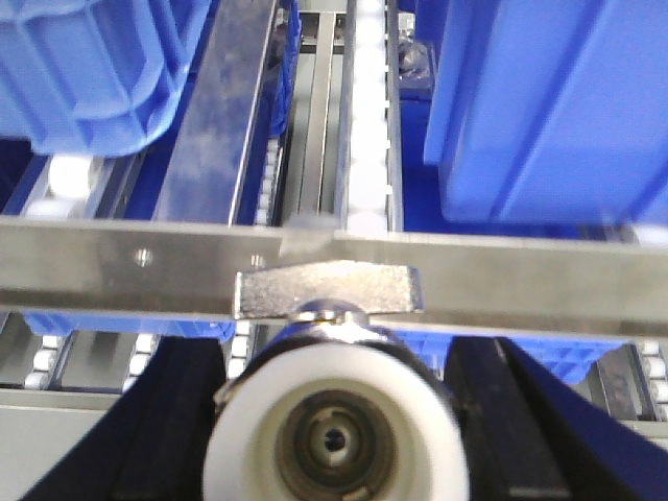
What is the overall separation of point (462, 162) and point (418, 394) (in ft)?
0.650

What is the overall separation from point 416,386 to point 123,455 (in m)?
0.046

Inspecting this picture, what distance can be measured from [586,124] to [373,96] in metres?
0.154

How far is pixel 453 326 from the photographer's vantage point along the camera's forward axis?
29.5 cm

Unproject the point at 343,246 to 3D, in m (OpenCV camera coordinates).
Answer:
(0.005, 0.006, 0.252)

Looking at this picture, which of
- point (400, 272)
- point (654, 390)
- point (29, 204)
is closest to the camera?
point (400, 272)

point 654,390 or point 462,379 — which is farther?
point 654,390

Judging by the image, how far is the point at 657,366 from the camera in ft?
2.635

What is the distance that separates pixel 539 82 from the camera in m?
0.219

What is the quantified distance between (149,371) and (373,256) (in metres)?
0.170

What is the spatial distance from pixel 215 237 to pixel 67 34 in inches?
5.00

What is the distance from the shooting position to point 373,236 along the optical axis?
0.255m

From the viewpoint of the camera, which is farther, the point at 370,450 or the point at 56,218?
the point at 56,218

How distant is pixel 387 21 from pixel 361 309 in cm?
34.8

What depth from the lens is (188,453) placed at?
3.00 inches

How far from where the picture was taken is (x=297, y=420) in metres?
0.091

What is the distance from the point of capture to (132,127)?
0.301 meters

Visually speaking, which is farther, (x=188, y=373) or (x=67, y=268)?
(x=67, y=268)

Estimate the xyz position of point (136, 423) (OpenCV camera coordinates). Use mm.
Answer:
(-31, 30, 80)

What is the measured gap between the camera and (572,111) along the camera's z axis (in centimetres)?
22.3

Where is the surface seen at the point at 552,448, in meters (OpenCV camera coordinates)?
(0.033, 0.032, 0.077)

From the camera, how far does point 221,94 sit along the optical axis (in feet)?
1.015

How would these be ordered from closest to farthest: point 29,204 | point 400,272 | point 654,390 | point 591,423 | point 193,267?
point 591,423, point 400,272, point 193,267, point 29,204, point 654,390
